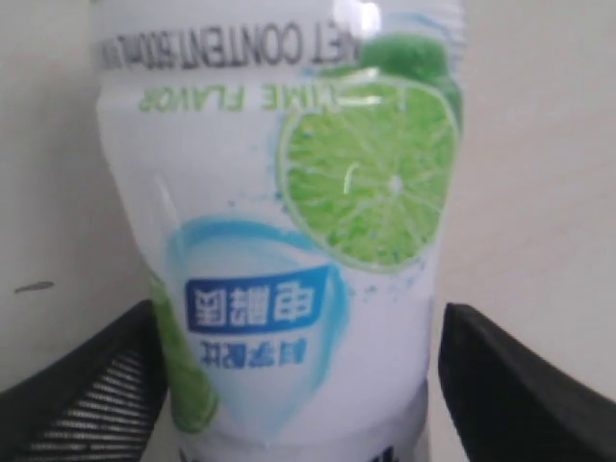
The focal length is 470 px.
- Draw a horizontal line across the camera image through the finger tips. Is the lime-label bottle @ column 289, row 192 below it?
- no
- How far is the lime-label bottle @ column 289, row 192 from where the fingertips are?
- approximately 61 mm
